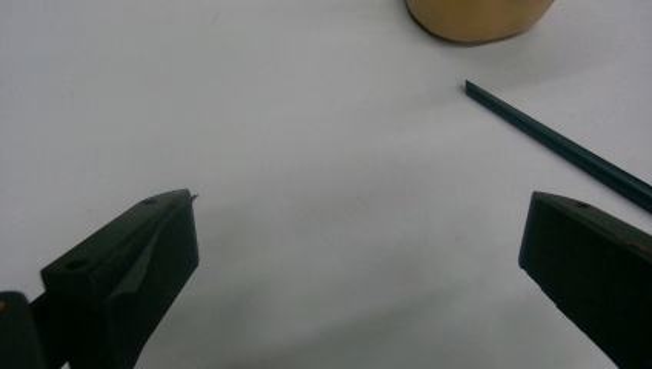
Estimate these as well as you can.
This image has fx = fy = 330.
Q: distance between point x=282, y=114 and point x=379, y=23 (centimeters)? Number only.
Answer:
8.6
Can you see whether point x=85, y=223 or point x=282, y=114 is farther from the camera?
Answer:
point x=282, y=114
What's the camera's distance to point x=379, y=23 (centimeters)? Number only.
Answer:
18.7
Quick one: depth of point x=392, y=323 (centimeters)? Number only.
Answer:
10.8
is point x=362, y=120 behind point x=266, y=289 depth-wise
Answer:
Yep
